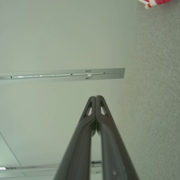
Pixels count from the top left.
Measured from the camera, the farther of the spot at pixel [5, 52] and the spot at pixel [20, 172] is the spot at pixel [20, 172].
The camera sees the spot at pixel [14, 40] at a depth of 669 millimeters.
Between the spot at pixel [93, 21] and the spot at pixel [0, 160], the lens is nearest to the spot at pixel [93, 21].
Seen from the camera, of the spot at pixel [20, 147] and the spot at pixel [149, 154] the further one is the spot at pixel [20, 147].
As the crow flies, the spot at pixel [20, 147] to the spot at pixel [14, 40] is 951 millimeters.
